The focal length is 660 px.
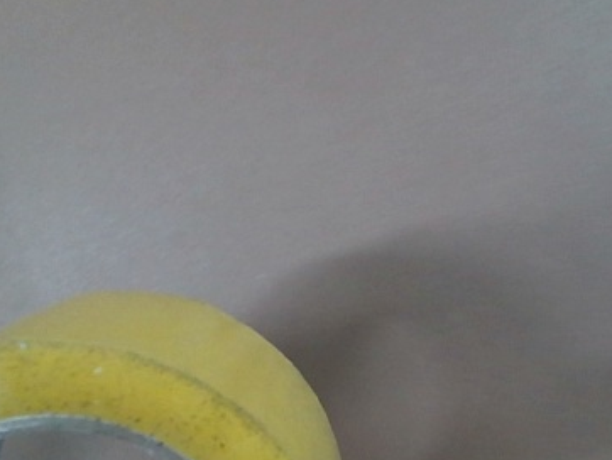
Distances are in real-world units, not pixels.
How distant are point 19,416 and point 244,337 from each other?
0.05 meters

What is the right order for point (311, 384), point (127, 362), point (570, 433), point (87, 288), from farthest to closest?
point (87, 288) → point (311, 384) → point (570, 433) → point (127, 362)

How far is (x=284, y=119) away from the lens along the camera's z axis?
253mm

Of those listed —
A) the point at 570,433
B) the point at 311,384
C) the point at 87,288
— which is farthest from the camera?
the point at 87,288

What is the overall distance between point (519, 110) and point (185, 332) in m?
0.15

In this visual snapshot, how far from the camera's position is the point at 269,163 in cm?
25.5

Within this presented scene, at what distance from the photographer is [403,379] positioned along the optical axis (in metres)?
0.24

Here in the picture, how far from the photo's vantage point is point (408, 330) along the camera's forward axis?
24.4 centimetres

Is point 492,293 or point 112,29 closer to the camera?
point 492,293

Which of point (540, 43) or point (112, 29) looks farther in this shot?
point (112, 29)

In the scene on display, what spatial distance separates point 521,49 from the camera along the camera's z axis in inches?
9.13

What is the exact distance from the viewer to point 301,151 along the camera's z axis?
0.825 ft

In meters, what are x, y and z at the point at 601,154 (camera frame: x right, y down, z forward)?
(0.104, -0.027, 0.226)

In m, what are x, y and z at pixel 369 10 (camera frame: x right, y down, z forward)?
(0.023, -0.079, 0.244)

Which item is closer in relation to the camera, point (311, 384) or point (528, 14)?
point (528, 14)

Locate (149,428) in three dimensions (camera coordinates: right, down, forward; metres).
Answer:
(-0.028, 0.036, 0.116)

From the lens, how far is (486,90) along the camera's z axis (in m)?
0.23

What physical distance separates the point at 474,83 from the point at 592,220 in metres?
0.07

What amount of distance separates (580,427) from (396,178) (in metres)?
0.11

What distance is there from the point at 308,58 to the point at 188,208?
2.92 inches

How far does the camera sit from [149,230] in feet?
0.88

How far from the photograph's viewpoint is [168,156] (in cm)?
26.5

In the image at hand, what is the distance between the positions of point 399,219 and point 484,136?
0.04 m
